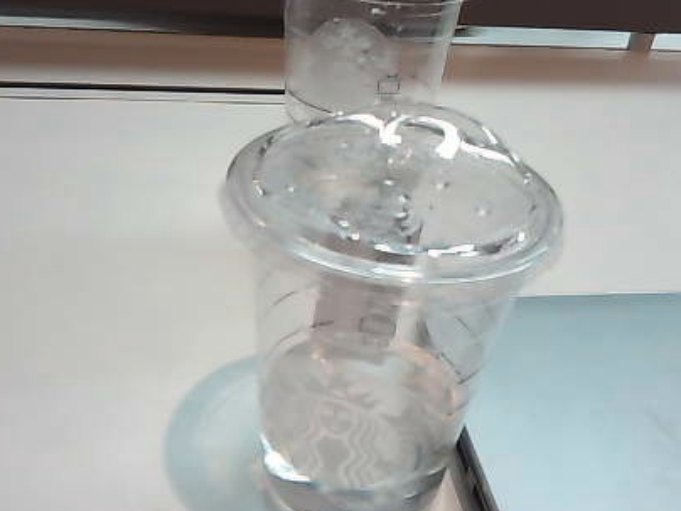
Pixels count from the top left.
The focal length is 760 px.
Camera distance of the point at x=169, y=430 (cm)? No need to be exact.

Approx. 30 cm.

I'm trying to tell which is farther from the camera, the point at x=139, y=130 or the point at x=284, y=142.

The point at x=139, y=130.

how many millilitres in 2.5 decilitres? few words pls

250 millilitres

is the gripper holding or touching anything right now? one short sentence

No gripper fingers are visible, and nothing appears to be held.

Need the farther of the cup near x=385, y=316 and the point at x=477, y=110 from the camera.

The point at x=477, y=110.

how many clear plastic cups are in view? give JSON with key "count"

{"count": 2}

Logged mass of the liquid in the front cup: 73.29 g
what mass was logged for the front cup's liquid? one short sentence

The logged mass of the liquid in the front cup is 73.29 g.

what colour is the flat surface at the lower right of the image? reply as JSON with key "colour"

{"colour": "light blue"}

